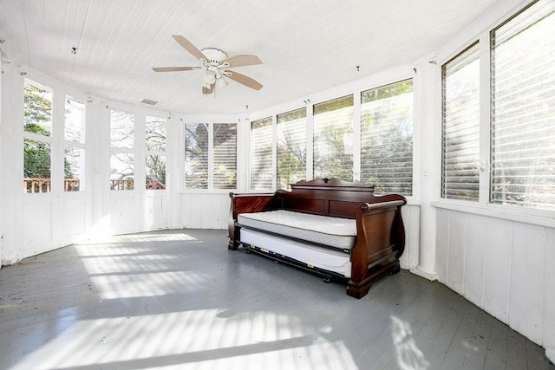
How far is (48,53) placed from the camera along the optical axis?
2992 millimetres

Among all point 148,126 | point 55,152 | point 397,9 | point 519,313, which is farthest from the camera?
point 148,126

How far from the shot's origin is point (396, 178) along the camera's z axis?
322cm

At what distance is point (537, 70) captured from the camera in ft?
5.66

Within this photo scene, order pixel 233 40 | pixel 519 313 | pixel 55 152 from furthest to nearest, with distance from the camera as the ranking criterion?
pixel 55 152
pixel 233 40
pixel 519 313

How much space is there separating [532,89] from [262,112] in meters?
4.12

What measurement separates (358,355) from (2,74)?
482cm

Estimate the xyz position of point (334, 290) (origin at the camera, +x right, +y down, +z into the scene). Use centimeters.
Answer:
(56, 104, 247)

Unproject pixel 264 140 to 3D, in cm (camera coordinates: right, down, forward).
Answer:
(-26, -91, 517)

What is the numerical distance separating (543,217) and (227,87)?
396 centimetres

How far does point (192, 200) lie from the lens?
222 inches

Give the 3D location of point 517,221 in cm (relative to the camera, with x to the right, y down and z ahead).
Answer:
(171, 26, 179)

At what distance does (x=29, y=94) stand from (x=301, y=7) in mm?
3906

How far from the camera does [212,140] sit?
5.64m

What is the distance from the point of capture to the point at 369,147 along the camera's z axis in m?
3.45

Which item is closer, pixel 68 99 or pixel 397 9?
pixel 397 9

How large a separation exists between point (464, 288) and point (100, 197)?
5518 mm

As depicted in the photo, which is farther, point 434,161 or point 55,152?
point 55,152

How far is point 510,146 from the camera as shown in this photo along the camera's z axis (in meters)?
1.93

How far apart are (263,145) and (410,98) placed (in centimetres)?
288

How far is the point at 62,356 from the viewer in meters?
1.49

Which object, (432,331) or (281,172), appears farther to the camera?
(281,172)

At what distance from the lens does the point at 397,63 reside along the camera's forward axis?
10.1ft
